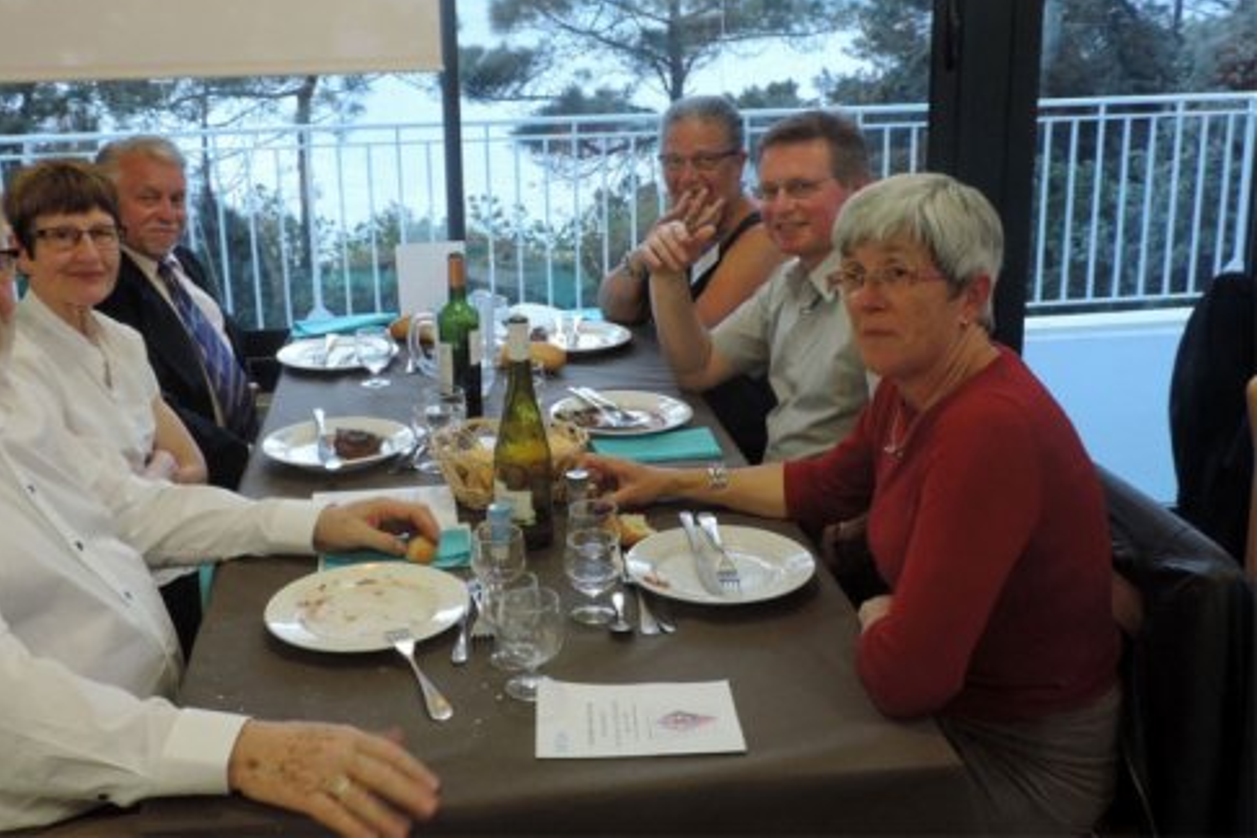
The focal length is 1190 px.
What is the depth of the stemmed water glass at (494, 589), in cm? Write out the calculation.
Edge pixels: (506, 514), (506, 671)
Real size across the line of sight ≈ 17.8 cm
Size in pixels = 671 - 514 = 157 px
Distance = focal length · real size / size in pixels = 1190 · 17.8 / 157 = 134.9 cm
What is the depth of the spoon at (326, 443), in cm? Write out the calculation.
Edge pixels: (320, 407), (330, 471)
Real size across the line of sight ≈ 10.8 cm
Size in pixels = √((330 - 320)² + (471 - 407)²) = 65 px
Distance = focal length · real size / size in pixels = 1190 · 10.8 / 65 = 197.7 cm
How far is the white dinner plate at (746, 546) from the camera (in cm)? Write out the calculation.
Edge pixels: (627, 572), (815, 559)
Real size across the line of sight ≈ 23.5 cm
Size in pixels = √((815 - 627)² + (572 - 559)²) = 188 px
Distance = focal length · real size / size in pixels = 1190 · 23.5 / 188 = 148.8 cm
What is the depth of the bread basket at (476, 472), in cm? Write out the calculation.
Edge pixels: (443, 480), (578, 429)
Real size across the line of sight ≈ 20.7 cm
Size in pixels = √((578 - 443)² + (480 - 429)²) = 144 px
Distance = focal length · real size / size in pixels = 1190 · 20.7 / 144 = 171.1 cm
